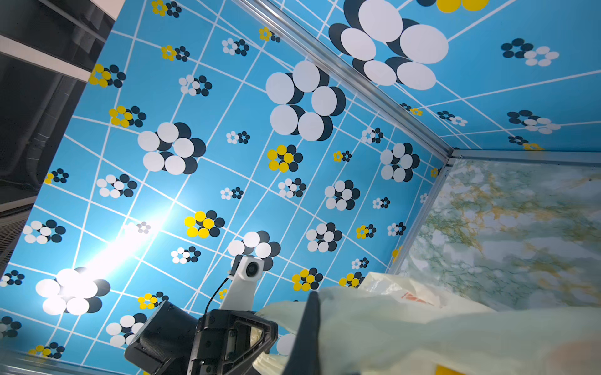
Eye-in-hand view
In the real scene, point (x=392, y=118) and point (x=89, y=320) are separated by 1013 millimeters, point to point.
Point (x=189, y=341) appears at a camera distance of 307 millimeters.
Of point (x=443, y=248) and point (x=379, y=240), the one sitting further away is point (x=379, y=240).
